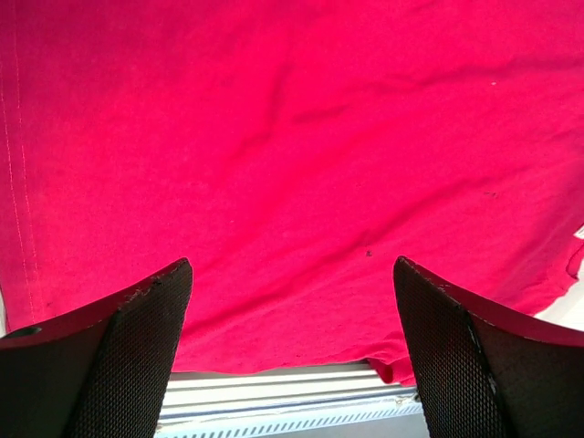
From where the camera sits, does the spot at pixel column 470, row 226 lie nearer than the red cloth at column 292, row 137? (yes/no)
no

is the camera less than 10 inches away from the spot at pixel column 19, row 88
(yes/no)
yes

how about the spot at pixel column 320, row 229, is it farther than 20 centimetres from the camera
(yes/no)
yes

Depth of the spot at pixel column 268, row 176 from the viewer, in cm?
25.3 centimetres

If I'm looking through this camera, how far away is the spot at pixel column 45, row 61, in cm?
17.6 centimetres

